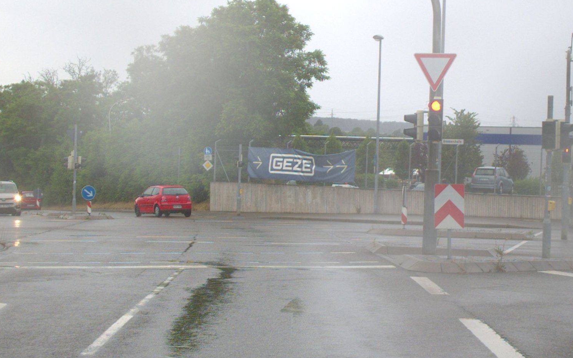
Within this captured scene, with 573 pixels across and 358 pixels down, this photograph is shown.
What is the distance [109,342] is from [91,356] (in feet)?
3.71

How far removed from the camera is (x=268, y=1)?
67.4 metres

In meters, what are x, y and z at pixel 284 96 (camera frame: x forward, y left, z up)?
(68.58, 0.09, 4.29)

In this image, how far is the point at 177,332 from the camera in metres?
12.6

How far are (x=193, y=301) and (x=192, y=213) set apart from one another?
43.5 metres

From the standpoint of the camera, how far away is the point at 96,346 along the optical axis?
11.7 metres

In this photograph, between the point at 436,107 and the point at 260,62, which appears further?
the point at 260,62

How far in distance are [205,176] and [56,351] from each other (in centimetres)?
6004

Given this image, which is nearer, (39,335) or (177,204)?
(39,335)

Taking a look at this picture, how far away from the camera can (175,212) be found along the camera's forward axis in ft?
193

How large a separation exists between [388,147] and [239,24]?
4499 cm

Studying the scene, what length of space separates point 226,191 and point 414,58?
1623 inches

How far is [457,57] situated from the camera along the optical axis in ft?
83.3

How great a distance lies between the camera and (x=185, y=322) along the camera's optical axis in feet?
44.4

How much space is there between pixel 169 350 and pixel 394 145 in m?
11.1

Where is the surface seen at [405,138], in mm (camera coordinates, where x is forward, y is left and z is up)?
(22006, -2003, 671)

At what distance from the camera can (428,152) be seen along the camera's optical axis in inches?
1003

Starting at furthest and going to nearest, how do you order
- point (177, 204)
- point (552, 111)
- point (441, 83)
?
1. point (177, 204)
2. point (441, 83)
3. point (552, 111)

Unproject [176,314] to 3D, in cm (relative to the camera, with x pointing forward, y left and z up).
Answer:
(1454, 122, -149)

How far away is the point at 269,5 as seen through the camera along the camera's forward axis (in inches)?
2745

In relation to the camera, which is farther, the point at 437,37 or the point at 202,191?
the point at 202,191

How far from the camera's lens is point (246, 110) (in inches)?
2660

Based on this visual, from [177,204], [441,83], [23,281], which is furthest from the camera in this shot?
[177,204]
